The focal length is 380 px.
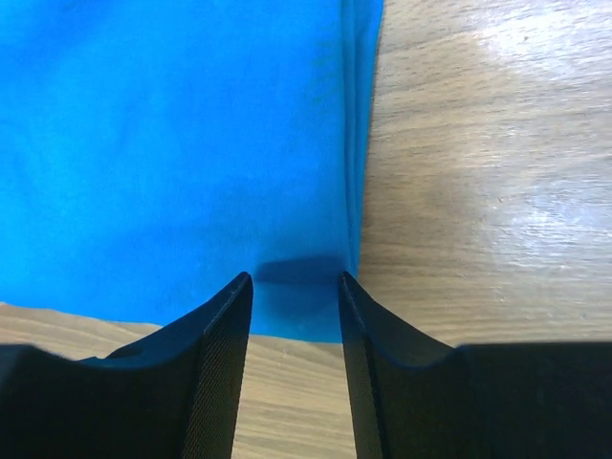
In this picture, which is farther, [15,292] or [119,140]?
[15,292]

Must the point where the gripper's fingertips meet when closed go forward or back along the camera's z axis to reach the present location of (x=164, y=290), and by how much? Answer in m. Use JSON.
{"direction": "forward", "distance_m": 0.023}

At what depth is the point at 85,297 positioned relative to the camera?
18.9 cm

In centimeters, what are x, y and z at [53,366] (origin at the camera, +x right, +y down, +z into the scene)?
(-2.7, 1.4, 3.9)

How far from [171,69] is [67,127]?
59 mm

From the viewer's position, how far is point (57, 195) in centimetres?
17.2

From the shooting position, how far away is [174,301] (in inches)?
6.80

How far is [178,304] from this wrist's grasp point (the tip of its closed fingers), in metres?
0.060

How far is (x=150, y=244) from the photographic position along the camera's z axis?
0.167 metres

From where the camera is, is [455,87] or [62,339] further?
[62,339]

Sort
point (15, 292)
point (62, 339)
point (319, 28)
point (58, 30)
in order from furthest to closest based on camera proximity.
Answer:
point (62, 339) → point (15, 292) → point (58, 30) → point (319, 28)

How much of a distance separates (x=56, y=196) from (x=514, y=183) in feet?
0.633

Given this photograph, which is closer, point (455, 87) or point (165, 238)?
point (455, 87)

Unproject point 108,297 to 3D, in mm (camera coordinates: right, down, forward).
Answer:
(-99, 33, 184)

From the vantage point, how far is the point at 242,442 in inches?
8.58

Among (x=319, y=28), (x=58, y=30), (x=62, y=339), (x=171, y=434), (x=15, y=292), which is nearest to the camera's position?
(x=171, y=434)

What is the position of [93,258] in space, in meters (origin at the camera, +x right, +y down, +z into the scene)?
(-0.103, 0.013, 0.179)

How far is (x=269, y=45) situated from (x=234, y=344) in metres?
0.095

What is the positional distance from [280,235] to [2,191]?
0.143 m

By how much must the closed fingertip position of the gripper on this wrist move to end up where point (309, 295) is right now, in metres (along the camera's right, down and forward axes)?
(0.006, 0.007, 0.007)

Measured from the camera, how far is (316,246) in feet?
0.478

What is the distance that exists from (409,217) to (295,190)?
44 millimetres

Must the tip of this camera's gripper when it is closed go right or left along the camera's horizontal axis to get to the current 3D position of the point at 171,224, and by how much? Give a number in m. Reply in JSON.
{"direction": "left", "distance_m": 0.052}

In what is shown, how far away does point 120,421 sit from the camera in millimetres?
52

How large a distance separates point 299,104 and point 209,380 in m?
0.090

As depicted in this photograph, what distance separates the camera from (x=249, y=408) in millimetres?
206

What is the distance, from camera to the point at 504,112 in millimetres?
121
